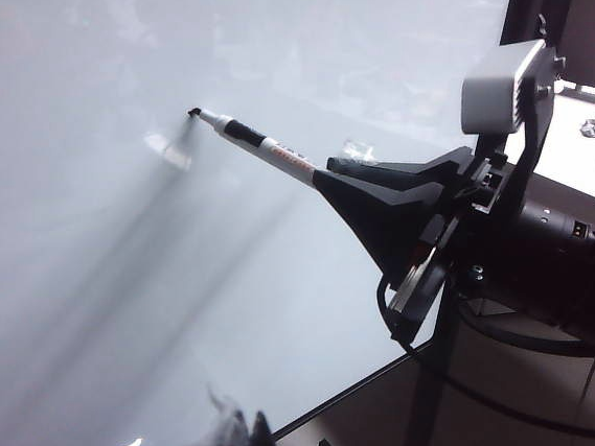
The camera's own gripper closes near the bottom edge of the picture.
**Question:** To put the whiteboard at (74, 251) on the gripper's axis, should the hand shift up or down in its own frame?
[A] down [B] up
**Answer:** [A]

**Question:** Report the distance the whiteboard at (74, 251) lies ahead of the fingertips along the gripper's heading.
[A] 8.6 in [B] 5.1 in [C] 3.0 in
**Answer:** [A]

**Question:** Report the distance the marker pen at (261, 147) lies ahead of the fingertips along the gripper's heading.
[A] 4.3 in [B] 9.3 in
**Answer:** [B]

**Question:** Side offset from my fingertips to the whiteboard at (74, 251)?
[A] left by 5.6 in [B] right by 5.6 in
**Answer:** [A]

